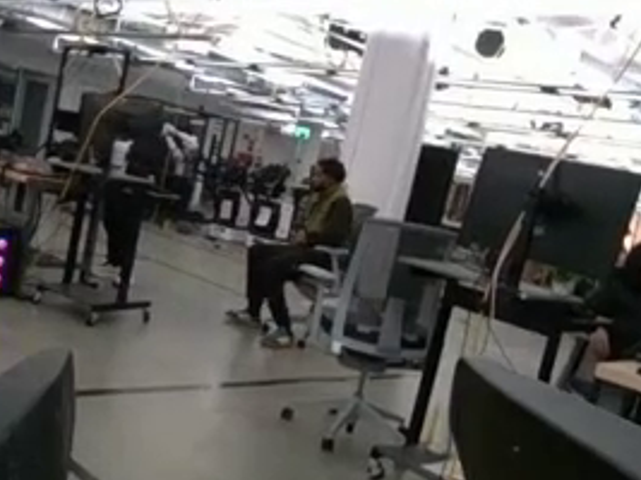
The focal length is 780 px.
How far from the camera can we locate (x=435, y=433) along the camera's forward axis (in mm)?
3899

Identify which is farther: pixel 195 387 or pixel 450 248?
pixel 195 387

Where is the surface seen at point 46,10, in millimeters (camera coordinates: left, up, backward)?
(1941, 1632, -5336)

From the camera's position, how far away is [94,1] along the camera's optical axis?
17.788 ft

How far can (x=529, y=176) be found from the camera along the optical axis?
3366 millimetres

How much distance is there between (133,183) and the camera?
493.4cm

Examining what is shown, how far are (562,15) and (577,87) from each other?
1.633 ft

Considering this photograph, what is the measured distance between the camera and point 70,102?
17.845ft

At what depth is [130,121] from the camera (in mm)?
4977

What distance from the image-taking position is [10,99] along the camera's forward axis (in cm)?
529.7

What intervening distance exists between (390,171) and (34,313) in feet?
8.016

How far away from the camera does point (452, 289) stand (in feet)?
11.822

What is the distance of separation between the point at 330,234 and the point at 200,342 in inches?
51.29

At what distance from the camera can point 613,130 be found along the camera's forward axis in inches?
218.00

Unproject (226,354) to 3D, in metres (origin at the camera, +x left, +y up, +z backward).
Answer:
(0.613, -0.734, -4.999)

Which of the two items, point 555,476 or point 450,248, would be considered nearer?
point 555,476

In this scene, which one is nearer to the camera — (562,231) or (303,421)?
(562,231)

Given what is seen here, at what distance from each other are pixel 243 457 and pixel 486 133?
3249 mm

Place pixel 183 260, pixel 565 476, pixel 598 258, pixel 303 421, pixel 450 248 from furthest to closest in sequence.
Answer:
1. pixel 183 260
2. pixel 303 421
3. pixel 450 248
4. pixel 598 258
5. pixel 565 476

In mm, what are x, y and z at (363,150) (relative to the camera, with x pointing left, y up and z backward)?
(-252, 568, -5065)

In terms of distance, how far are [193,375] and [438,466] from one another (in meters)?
1.492

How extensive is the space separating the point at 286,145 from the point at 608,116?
218.4 centimetres

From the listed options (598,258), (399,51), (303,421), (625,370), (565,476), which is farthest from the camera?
(399,51)
